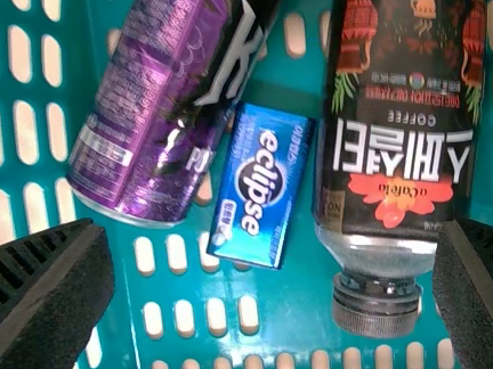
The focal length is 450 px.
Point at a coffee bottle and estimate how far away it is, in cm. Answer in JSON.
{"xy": [402, 97], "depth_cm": 16.6}
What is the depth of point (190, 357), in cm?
24.9
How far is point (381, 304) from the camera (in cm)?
19.0
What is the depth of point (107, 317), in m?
0.229
